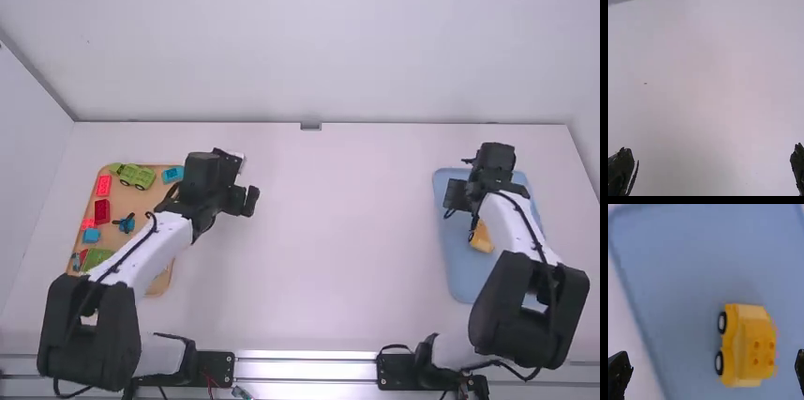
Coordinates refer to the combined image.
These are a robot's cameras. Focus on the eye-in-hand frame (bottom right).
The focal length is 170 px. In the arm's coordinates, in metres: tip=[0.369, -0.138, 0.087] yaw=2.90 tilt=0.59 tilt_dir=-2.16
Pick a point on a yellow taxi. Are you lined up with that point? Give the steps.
Yellow taxi: at (746, 349)
Where the gripper would land: (692, 334)
Offset right in the image ~ 0.048 m
Offset up in the image ~ -0.011 m
Image right, in the arm's axes = (cos(yaw), sin(yaw)) = (cos(2.90), sin(2.90)) = (-0.971, 0.239)
Image up, in the arm's axes = (-sin(yaw), cos(yaw)) = (-0.239, -0.971)
Move = offset right * image right + offset up * image up = 0.048 * (-0.971, 0.239) + (-0.011) * (-0.239, -0.971) = (-0.044, 0.022) m
Target = tip + move = (0.369, -0.138) + (-0.044, 0.022) = (0.325, -0.116) m
Distance to move = sqrt((-0.044)**2 + 0.022**2) = 0.049 m
Lined up (within 0.02 m)? 0.049 >= 0.02, so no
